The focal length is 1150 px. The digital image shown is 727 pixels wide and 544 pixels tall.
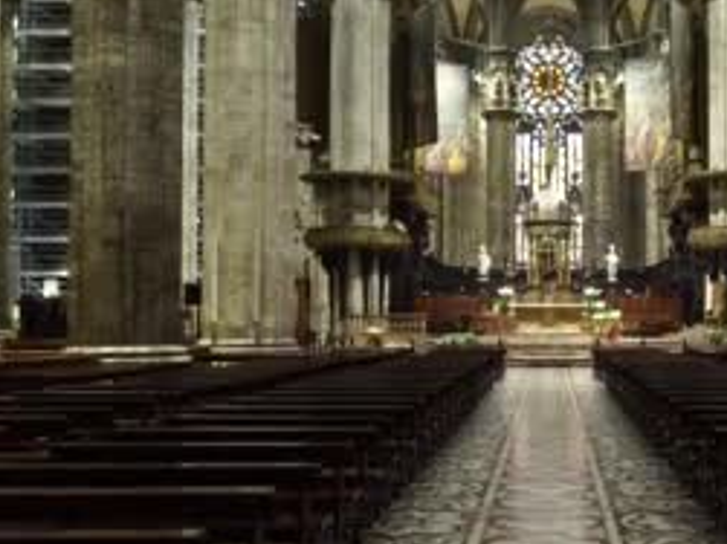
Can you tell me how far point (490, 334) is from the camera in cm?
3833

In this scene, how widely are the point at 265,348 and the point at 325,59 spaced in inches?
523

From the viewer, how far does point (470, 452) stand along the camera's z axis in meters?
11.5

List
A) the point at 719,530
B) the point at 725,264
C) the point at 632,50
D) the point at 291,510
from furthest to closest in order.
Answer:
the point at 632,50
the point at 725,264
the point at 719,530
the point at 291,510

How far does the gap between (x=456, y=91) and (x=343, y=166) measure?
24.6 m

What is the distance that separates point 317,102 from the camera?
3599cm

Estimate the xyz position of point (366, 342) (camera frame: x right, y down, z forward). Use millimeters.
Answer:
(124, 1916, 31344)

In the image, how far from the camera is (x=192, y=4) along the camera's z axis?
3548 cm

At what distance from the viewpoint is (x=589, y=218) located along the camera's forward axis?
190ft

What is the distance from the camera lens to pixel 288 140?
1040 inches

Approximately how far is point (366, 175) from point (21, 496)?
29.4 m

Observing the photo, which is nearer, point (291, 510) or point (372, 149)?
point (291, 510)

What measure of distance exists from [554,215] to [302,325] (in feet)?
46.9

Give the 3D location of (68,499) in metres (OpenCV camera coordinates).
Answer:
(-0.90, 0.71, 3.76)

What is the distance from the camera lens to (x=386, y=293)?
34692 millimetres

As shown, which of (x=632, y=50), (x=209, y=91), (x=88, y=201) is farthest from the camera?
(x=632, y=50)

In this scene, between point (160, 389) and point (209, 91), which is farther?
point (209, 91)

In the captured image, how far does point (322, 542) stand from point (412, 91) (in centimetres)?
3406

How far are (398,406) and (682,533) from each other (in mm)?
2290

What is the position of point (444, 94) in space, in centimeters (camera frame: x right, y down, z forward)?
(401, -871, 5626)

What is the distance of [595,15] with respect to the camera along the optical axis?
2286 inches

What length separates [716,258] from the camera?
3205cm

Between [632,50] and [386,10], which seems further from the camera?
[632,50]
